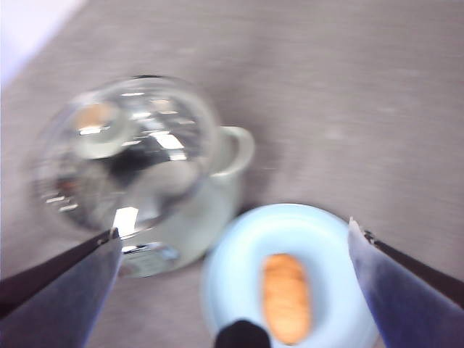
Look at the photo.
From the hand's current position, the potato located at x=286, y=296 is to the right.
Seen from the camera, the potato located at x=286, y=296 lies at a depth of 81mm.
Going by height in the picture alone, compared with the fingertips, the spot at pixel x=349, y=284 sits lower.
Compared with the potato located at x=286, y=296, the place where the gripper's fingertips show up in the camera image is higher.
